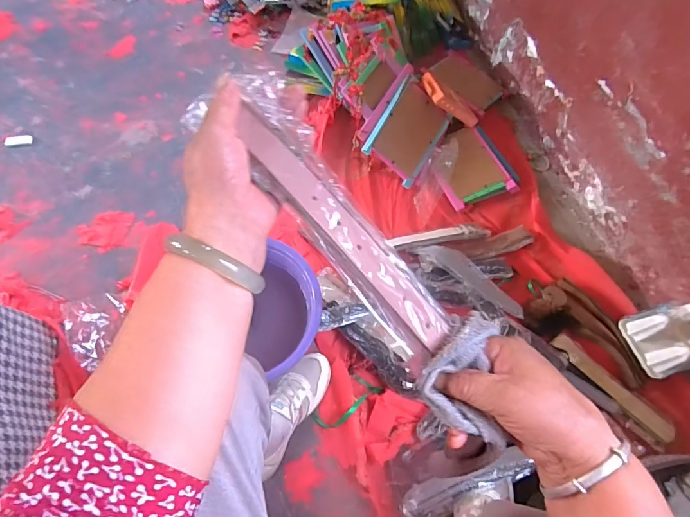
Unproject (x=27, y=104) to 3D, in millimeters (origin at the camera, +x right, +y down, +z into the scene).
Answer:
(-847, -412, 1074)

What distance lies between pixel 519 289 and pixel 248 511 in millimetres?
736

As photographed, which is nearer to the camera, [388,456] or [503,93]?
[388,456]

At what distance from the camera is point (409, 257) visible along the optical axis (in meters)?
0.896

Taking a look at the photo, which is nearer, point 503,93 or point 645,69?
point 645,69

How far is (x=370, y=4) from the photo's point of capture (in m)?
1.076

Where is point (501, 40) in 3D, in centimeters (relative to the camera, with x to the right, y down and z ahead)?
(44.4, -61.8, 114.0)

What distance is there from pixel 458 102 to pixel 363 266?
0.883 m

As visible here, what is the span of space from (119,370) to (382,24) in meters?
1.090

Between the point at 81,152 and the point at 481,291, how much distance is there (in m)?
1.028

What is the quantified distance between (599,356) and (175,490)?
33.26 inches

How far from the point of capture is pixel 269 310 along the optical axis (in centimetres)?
82.1

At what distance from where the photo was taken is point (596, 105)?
2.912 feet

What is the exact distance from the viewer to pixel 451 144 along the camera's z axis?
1013 mm

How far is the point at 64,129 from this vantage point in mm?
1034

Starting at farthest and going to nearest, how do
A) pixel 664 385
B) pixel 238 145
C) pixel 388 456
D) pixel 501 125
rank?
pixel 501 125 > pixel 664 385 > pixel 388 456 > pixel 238 145

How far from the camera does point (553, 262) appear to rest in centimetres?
93.0

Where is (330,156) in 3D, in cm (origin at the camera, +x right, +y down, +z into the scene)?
(-3.7, -25.7, 101.1)

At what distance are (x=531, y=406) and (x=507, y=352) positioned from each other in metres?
0.041

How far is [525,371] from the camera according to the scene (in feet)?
0.897

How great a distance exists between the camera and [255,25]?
127.5 cm

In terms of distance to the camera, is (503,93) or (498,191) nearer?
(498,191)

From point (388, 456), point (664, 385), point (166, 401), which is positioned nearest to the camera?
point (166, 401)
